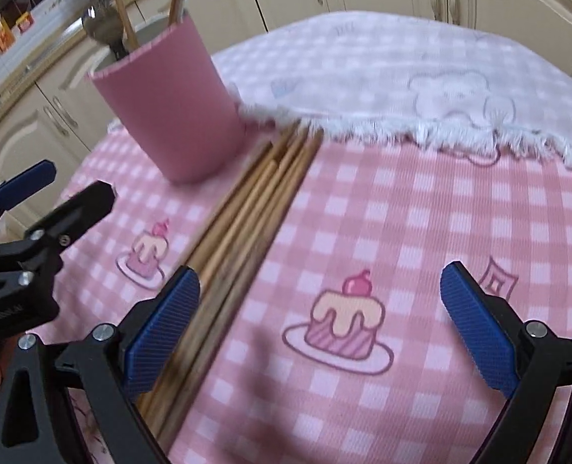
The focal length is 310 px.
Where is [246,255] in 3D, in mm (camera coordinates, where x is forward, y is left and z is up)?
(178, 23, -14)

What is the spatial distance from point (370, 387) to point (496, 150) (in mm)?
158

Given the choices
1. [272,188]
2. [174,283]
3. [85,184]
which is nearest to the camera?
[174,283]

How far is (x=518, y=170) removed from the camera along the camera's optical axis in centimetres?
14.7

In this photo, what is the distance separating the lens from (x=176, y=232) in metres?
0.210

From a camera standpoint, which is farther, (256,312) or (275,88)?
(275,88)

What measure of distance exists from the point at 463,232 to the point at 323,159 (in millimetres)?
101

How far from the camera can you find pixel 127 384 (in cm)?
6.6

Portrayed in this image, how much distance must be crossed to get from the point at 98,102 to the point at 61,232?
1.030 m

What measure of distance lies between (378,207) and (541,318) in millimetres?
111

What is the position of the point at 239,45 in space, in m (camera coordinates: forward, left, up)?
(0.329, 0.064, 0.225)

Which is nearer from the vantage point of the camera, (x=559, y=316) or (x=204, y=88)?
(x=559, y=316)

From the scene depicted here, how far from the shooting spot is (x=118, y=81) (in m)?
0.147

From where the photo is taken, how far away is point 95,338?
7.2cm

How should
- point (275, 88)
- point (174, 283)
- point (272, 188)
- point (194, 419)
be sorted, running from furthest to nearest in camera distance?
point (275, 88)
point (272, 188)
point (194, 419)
point (174, 283)

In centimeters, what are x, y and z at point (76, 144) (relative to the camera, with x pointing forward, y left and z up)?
(89.2, 76.2, 26.9)

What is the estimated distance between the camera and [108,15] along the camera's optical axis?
0.525 feet

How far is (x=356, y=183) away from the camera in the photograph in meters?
0.183

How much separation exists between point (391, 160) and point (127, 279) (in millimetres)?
200

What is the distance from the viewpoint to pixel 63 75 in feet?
2.360

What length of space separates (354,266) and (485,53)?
0.734 ft

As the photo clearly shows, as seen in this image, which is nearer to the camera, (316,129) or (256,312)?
(256,312)

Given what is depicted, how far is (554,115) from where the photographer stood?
147 millimetres
